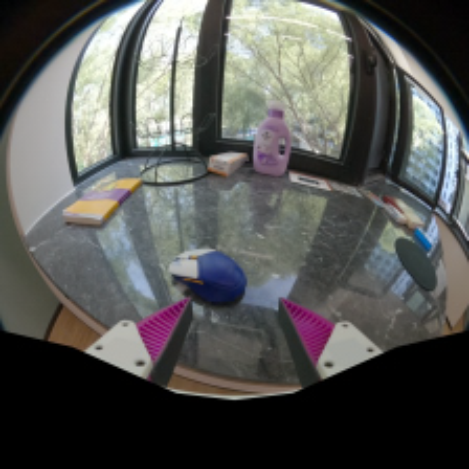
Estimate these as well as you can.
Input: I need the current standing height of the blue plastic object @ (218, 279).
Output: 3.9 cm.
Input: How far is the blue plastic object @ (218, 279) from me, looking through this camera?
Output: 21.8 cm.
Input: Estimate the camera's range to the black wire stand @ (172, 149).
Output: 56.3 cm.
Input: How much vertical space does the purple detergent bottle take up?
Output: 24.6 cm.
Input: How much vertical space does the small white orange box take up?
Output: 5.7 cm.
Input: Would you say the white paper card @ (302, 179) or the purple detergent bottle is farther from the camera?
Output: The white paper card.
